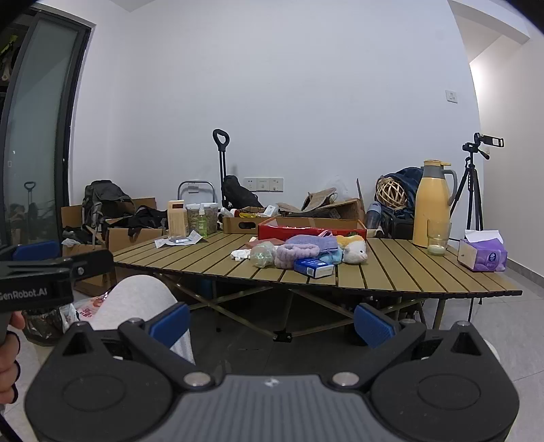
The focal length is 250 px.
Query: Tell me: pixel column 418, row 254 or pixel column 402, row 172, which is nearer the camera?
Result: Pixel column 418, row 254
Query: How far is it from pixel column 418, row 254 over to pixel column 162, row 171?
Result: 1.70 m
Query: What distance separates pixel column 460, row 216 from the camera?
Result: 1.28 m
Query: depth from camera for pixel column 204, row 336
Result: 1.12 m
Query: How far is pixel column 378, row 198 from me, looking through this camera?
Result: 1.30 m
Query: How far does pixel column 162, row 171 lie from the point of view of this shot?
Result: 1.68 m
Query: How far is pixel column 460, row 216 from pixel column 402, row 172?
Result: 0.53 m
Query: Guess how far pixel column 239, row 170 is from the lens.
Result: 1.56 m
